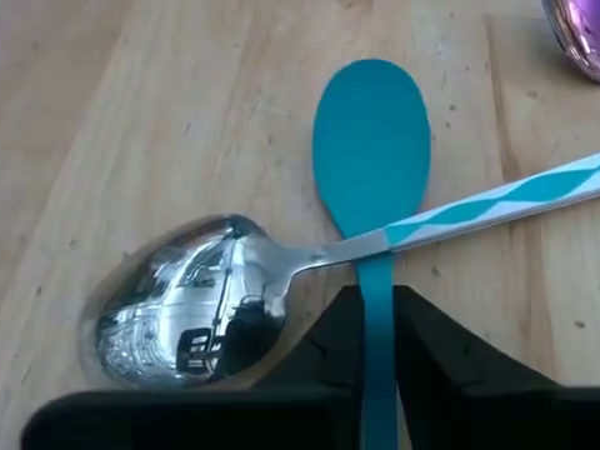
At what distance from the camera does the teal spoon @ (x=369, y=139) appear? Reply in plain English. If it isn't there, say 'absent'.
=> Depth: 3.6 in.
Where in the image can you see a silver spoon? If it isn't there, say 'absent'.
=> (x=188, y=306)
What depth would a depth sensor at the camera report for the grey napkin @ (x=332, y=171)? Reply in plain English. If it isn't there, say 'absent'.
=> absent
